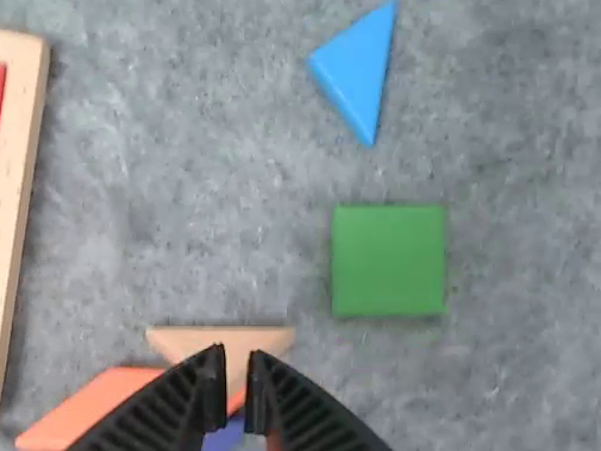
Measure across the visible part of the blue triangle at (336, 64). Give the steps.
True span ≈ 2.5 cm
Opposite edges: (308, 60), (385, 73)
Span in the image = √((385 − 308)² + (73 − 60)²) = 78 px
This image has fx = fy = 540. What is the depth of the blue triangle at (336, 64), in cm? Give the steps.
Depth = focal length × true span ÷ span in the image = 540 × 2.5 ÷ 78 = 17.3 cm
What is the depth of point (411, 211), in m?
0.172
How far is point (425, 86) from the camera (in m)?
0.179
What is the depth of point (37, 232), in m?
0.173
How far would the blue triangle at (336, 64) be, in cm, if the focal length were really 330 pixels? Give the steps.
Depth = focal length × true span ÷ span in the image = 330 × 2.5 ÷ 78 = 10.6 cm
